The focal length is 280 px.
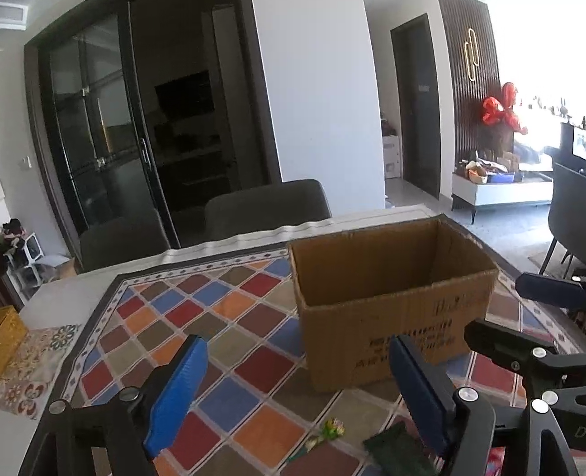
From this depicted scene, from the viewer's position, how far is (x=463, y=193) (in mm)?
2211

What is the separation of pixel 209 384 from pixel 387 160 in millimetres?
3688

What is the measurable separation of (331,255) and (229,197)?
1.695 feet

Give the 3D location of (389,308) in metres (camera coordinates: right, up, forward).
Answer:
(0.092, -0.066, 0.248)

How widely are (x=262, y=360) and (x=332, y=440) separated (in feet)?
0.535

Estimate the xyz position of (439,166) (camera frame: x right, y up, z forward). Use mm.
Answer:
(1617, 834, 2720)

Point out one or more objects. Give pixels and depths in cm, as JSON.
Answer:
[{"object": "patterned cloth", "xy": [220, 319], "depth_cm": 47.7}, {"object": "green-wrapped sweet", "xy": [330, 430], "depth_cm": 24.5}, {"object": "open cardboard box", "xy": [391, 300], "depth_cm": 24.4}, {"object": "dark green packet", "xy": [400, 459], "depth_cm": 19.8}]

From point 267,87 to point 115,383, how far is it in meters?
1.383

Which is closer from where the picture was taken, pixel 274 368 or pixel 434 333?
pixel 434 333

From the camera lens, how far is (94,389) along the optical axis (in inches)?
13.17

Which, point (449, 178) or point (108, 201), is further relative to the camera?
point (449, 178)

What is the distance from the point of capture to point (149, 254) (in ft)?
2.816

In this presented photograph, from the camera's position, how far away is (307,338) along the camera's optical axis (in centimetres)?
25.9

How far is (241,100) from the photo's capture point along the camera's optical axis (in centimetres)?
143.5

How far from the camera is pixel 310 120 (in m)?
1.381

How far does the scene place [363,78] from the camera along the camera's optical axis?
130.3 cm

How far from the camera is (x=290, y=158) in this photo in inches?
57.38

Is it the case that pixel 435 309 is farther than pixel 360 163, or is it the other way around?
pixel 360 163
